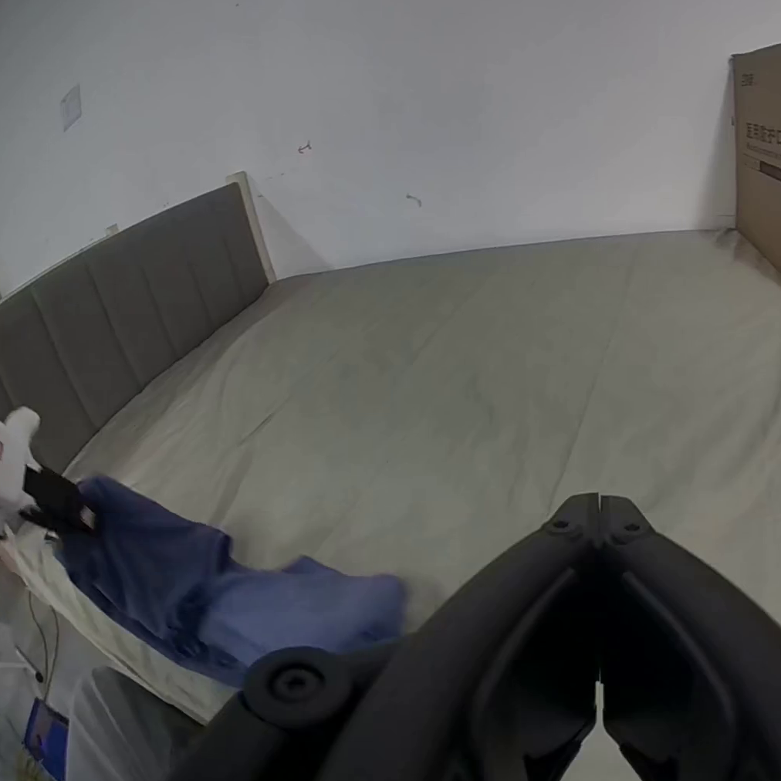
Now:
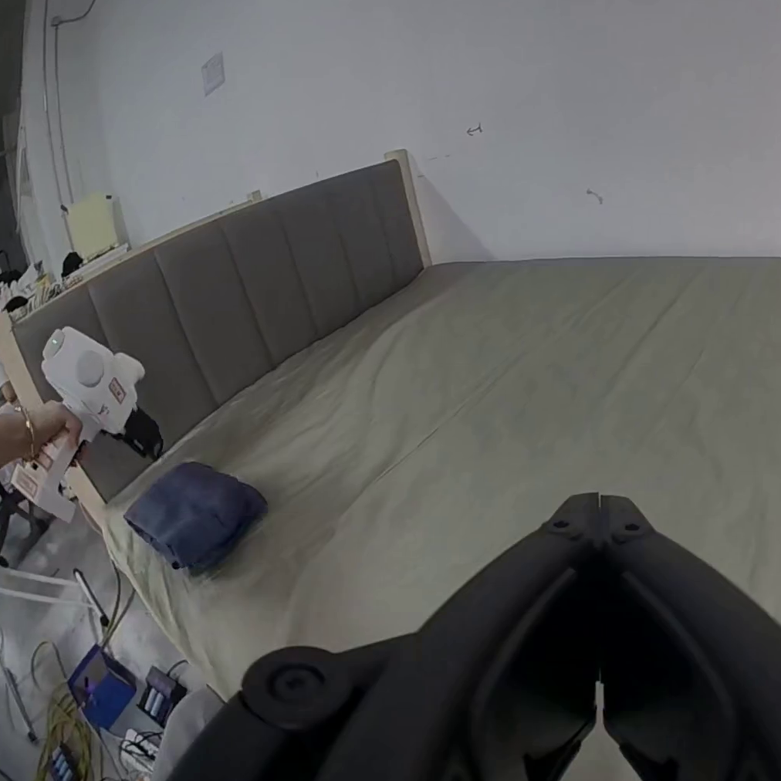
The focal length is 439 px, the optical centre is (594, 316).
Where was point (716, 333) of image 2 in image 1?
[510, 309]
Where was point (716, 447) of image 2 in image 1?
[492, 398]
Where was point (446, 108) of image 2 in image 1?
[278, 129]
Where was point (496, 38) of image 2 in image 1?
[321, 60]
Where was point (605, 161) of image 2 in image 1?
[420, 166]
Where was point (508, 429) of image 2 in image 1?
[327, 407]
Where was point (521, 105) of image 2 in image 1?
[344, 121]
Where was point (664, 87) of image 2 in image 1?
[470, 93]
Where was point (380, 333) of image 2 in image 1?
[229, 347]
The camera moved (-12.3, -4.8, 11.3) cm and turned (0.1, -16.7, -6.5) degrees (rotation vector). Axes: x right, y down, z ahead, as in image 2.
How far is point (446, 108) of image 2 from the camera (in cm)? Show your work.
Match in image 1: (278, 129)
Lens distortion: too large to triangulate
Depth by eye ≈ 115.1 cm
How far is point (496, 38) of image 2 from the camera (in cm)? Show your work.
Match in image 1: (321, 60)
Lens distortion: too large to triangulate
Depth by eye ≈ 102.3 cm
